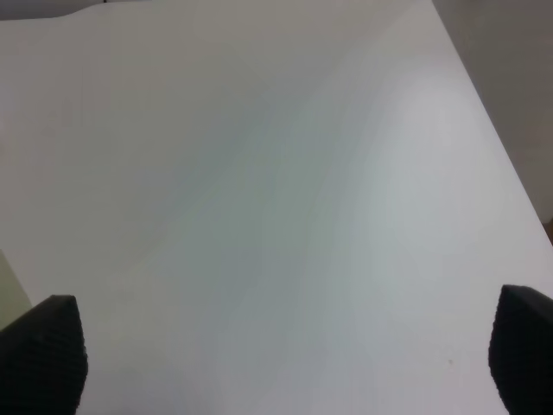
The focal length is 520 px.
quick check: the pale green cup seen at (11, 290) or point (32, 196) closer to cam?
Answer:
pale green cup seen at (11, 290)
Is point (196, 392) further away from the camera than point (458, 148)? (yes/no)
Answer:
No.
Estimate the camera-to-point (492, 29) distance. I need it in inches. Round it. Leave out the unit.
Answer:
30
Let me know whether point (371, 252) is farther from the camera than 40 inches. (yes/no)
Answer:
No.
